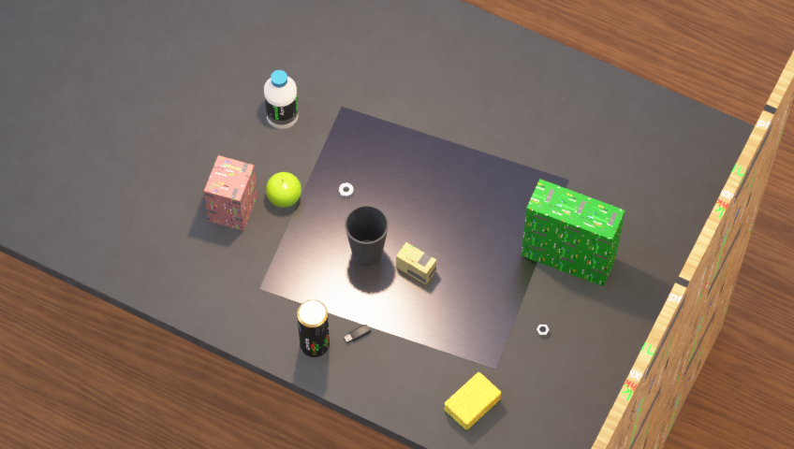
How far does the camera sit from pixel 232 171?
393.4 centimetres

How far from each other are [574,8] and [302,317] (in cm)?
173.1

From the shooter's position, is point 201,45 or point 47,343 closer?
point 201,45

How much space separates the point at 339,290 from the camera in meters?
3.95

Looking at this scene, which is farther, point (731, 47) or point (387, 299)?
point (731, 47)

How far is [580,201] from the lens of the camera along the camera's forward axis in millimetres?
3827

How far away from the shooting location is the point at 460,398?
3.81 metres

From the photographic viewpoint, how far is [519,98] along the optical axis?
4.14 metres

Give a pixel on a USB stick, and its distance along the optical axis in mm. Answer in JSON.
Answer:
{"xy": [358, 333], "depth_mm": 3904}

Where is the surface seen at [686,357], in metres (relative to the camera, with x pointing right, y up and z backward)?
(0.564, -0.260, -4.272)

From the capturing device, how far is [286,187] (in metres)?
3.98

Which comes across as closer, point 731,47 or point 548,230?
point 548,230

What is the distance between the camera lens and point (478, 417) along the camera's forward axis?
3.82 metres

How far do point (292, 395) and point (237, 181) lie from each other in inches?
38.45

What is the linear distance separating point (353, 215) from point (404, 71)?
38.7cm

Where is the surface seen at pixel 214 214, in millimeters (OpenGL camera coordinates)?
(-331, 18, -3985)

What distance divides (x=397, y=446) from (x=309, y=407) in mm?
212

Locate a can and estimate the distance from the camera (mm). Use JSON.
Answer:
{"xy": [313, 328], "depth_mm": 3780}

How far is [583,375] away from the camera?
152.58 inches
